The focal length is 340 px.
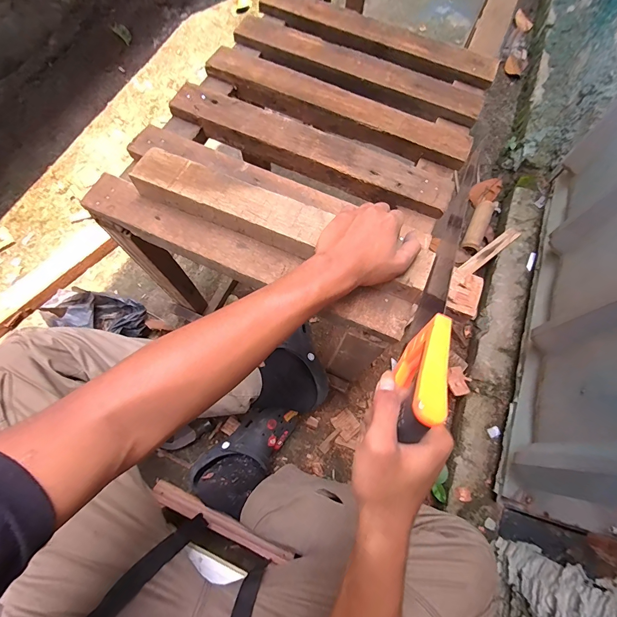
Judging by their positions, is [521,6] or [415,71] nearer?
[415,71]

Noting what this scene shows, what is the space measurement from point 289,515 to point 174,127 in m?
0.670

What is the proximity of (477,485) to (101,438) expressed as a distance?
72.6cm

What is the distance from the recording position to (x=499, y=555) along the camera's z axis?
0.591 m

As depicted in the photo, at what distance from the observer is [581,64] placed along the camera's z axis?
1030 millimetres

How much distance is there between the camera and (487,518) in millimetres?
652

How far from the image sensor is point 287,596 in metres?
0.443

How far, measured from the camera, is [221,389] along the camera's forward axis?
29.5 cm

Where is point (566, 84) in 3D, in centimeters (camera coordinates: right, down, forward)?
(81.7, -70.9, 106.4)

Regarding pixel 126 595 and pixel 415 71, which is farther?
pixel 415 71

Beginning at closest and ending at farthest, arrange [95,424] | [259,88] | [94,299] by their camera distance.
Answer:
[95,424] < [259,88] < [94,299]

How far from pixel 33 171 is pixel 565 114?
5.332 ft

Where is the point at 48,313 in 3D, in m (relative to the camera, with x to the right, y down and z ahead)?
(-0.569, 0.011, 0.736)

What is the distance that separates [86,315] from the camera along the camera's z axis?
780mm

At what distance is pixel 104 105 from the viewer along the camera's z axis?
1099mm

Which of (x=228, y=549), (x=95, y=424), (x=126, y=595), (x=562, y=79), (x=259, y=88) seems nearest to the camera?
(x=95, y=424)

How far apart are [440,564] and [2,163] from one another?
1.482m

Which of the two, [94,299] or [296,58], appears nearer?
[296,58]

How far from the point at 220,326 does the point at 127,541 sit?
349mm

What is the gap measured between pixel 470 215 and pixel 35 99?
1480 millimetres

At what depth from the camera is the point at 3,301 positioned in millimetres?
824

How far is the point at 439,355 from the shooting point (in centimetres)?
26.6

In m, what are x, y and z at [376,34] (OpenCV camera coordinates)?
(0.123, -0.501, 0.614)
